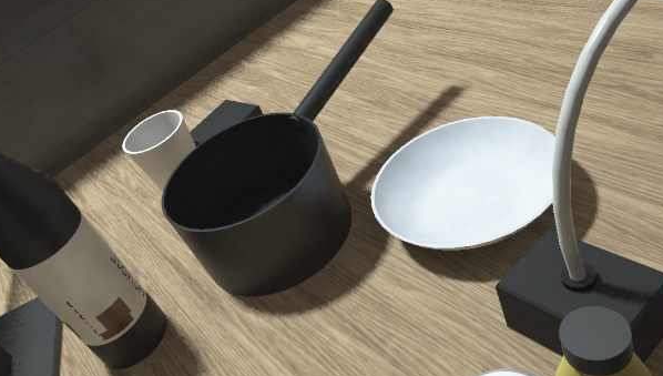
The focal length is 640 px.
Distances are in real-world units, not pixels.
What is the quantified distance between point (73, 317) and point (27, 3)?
0.526 metres

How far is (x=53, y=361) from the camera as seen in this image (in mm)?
626

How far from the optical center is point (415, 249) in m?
0.582

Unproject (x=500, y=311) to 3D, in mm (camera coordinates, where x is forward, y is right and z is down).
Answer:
(503, 130, 95)

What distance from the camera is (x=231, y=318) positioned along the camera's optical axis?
0.597 m

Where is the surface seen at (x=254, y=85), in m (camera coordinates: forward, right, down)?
(0.940, -0.115, -0.151)

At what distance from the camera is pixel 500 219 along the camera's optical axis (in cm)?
56.9

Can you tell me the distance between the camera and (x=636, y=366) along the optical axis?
30.9 cm

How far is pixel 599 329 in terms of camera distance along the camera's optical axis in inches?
11.90

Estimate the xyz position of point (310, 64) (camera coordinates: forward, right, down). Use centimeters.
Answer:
(92.4, -3.0, -17.8)

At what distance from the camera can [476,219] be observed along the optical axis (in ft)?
1.898

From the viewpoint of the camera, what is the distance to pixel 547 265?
1.494 ft

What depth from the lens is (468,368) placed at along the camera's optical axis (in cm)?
47.4
